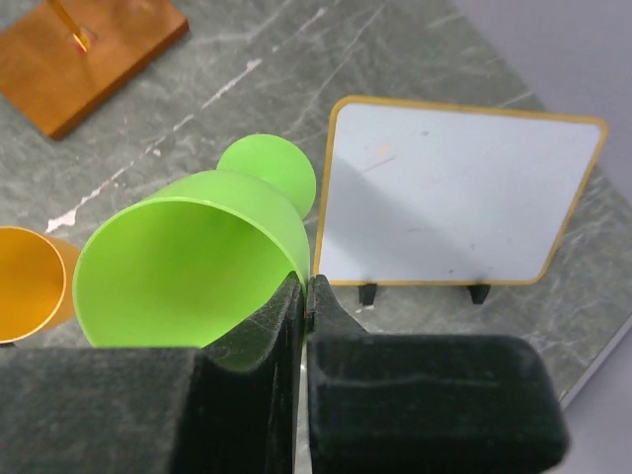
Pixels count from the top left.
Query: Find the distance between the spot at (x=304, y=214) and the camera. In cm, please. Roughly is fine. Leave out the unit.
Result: 29
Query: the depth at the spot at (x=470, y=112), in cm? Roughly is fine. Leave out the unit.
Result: 38
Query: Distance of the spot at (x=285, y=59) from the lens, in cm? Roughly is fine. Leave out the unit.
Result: 50
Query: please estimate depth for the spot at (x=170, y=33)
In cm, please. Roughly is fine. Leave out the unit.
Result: 46
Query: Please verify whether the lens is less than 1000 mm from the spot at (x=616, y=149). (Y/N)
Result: Y
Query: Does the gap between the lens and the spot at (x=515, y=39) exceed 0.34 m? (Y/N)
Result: Y
